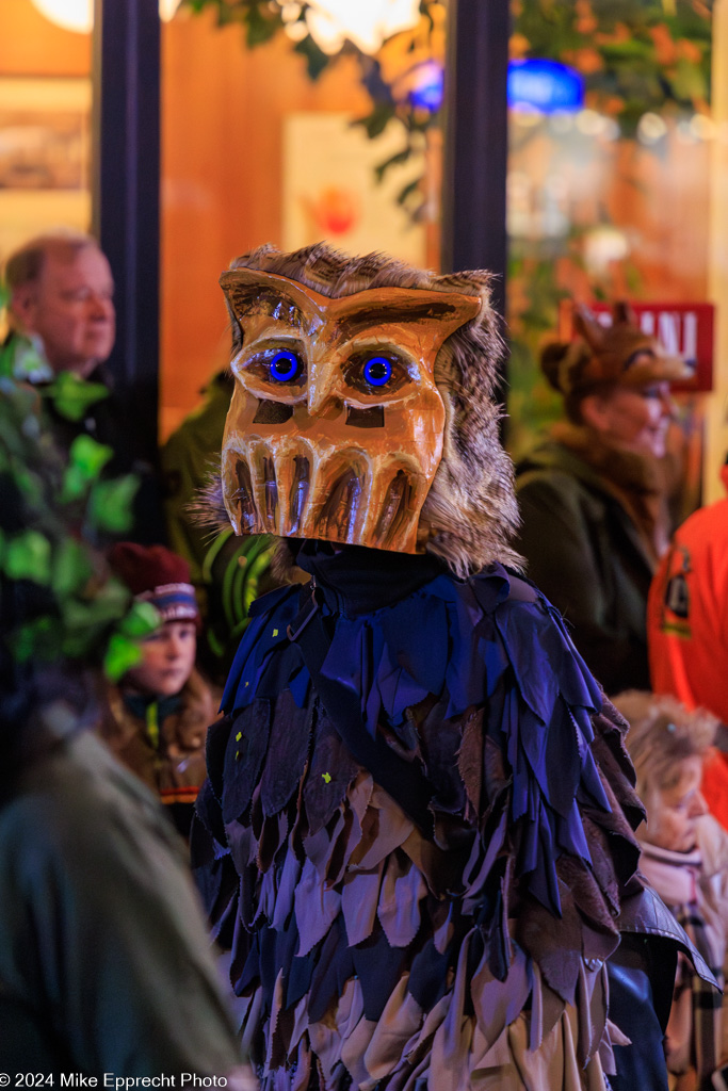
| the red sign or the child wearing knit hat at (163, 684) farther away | The red sign |
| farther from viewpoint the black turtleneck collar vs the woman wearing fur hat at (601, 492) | The woman wearing fur hat |
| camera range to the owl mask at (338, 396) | 2.48 m |
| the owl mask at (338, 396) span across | 0.36 m |
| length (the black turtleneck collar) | 0.20 m |
